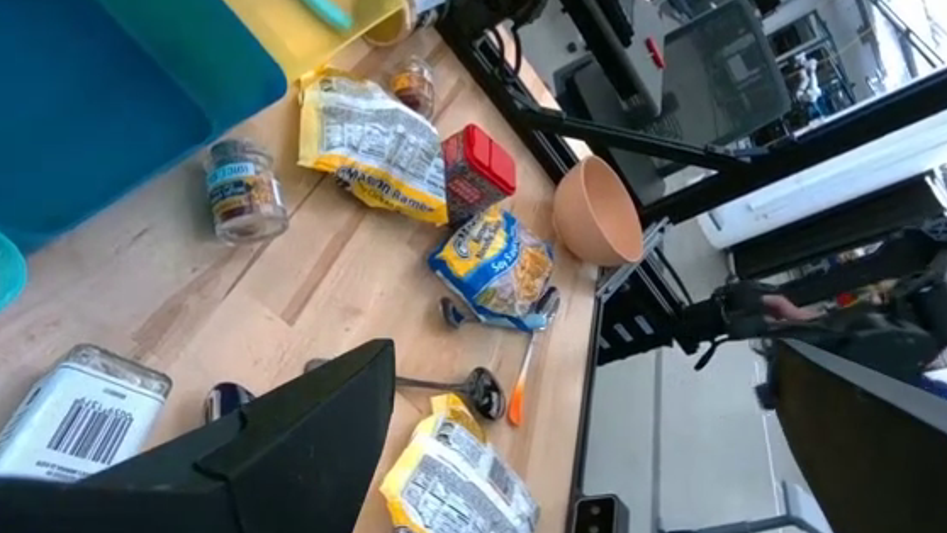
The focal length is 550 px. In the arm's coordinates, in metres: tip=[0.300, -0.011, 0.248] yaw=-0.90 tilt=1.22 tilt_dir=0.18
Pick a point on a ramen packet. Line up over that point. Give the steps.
Ramen packet: pixel (491, 262)
Where the gripper would land: (86, 524)
Gap right in the image ≈ 0.210 m
Gap up in the image ≈ 0.250 m
Image right, in the arm's axes = (cos(yaw), sin(yaw)) = (cos(-0.90), sin(-0.90)) = (0.622, -0.783)
Image up, in the arm's axes = (-sin(yaw), cos(yaw)) = (0.783, 0.622)
Move = gap right × image right + gap up × image up = 0.210 × (0.622, -0.783) + 0.250 × (0.783, 0.622) = (0.326, -0.009) m
Goal = tip + move = (0.300, -0.011) + (0.326, -0.009) = (0.626, -0.020) m
Distance to move = √(0.326² + (-0.009)²) = 0.326 m
Already lined up (within 0.02 m)? 0.326 ≥ 0.02, so no
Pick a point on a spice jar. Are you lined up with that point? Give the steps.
Spice jar: pixel (243, 184)
Where the gripper would land: (86, 524)
Gap right in the image ≈ -0.007 m (measured parallel to the ground, though from here the point appears right of the landing spot)
Gap up in the image ≈ 0.181 m
Image right, in the arm's axes = (cos(yaw), sin(yaw)) = (cos(-0.90), sin(-0.90)) = (0.622, -0.783)
Image up, in the arm's axes = (-sin(yaw), cos(yaw)) = (0.783, 0.622)
Move = gap right × image right + gap up × image up = -0.007 × (0.622, -0.783) + 0.181 × (0.783, 0.622) = (0.137, 0.118) m
Goal = tip + move = (0.300, -0.011) + (0.137, 0.118) = (0.437, 0.107) m
Distance to move = √(0.137² + 0.118²) = 0.181 m
Lined up (within 0.02 m)? 0.181 ≥ 0.02, so no
